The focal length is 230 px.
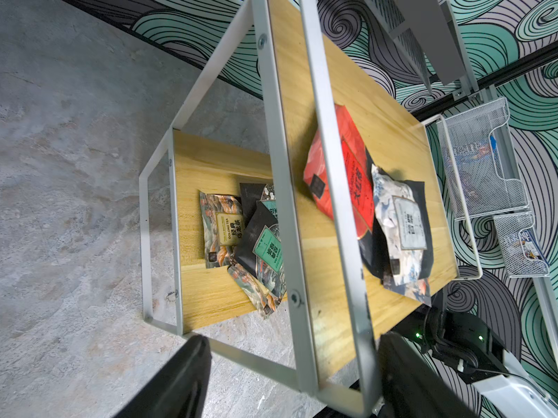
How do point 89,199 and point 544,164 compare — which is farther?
point 544,164

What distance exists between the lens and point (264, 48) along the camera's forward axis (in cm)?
13.1

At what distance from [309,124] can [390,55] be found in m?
0.574

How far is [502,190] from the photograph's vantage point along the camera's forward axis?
55.1 centimetres

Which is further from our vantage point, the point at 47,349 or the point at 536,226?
the point at 536,226

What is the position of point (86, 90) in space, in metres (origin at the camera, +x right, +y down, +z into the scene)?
(-0.280, -0.163, 0.365)

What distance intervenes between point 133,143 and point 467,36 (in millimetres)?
717

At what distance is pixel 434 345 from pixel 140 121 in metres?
0.581

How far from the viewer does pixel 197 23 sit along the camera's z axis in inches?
17.66

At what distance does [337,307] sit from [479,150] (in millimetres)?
722

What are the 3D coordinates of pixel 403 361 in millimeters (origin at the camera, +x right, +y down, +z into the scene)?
(41, 46, 73)

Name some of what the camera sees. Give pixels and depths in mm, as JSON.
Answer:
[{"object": "oolong sachet", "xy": [221, 231], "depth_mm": 268}]

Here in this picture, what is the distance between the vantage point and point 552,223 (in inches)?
20.77

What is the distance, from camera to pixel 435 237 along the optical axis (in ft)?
0.840

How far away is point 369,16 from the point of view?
1.519 ft

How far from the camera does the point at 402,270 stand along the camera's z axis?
0.156 meters

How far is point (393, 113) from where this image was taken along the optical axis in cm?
24.3

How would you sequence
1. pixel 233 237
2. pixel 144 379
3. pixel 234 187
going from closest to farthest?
pixel 233 237, pixel 234 187, pixel 144 379
